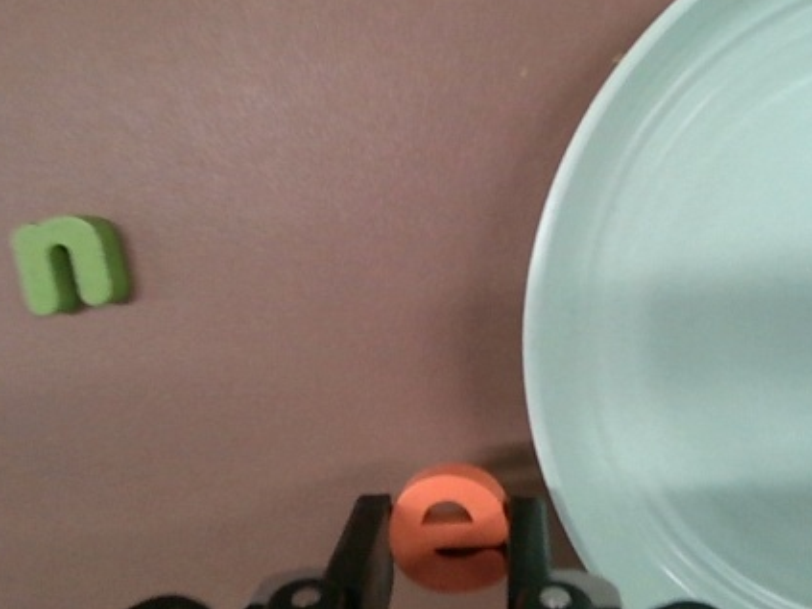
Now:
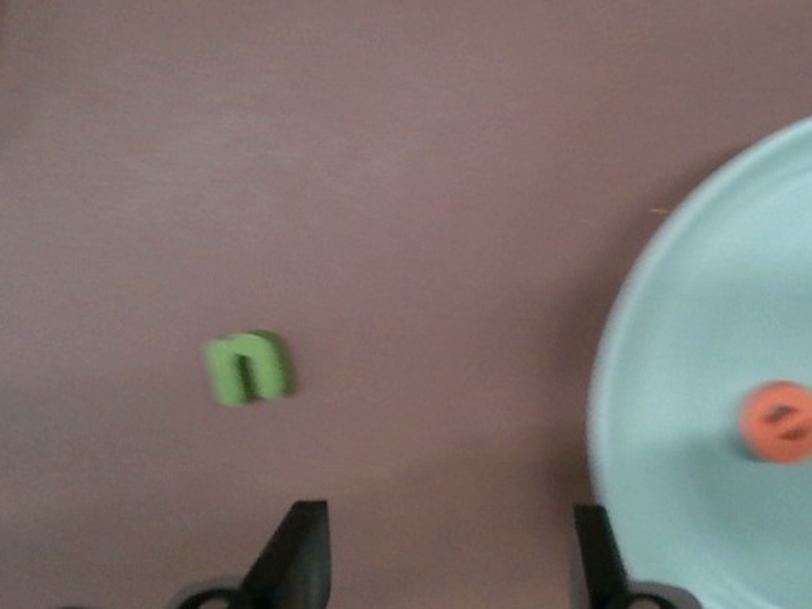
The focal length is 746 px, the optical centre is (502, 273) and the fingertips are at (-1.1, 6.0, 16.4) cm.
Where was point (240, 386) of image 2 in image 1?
[55, 287]
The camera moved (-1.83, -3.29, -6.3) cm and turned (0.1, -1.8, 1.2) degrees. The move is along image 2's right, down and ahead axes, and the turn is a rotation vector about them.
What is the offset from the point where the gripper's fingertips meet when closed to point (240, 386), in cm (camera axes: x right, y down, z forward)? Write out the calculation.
Match in image 1: (55, 287)
Lens distortion: small
Corrected for the turn = (55, 287) rotated by (-0.1, 1.8, -1.2) degrees = (87, 297)
Parallax in x = 87 - 240 = -153 px
Pixels from centre = 87 - 502 = -415 px
Depth = (focal length · move right - pixels from centre · move ahead) / parallax = (746 · (-1.83) - (-415) · (-6.3)) / (-153) = (-1365.18 - 2614.5) / (-153) = -3979.68 / (-153) = 26.0 cm
Right of the camera = (x - centre x) · depth / focal length = (240 - 502) · 26.0 / 746 = -9.1 cm
Down from the camera = (y - centre y) · depth / focal length = (386 - 273) · 26.0 / 746 = 3.9 cm
Offset = (right, down, depth) - fingertips = (-9.1, 3.9, 26.0) - (-1.1, 6.0, 16.4) = (-8.0, -2.1, 9.6) cm
Is that point where the fingertips would close? no
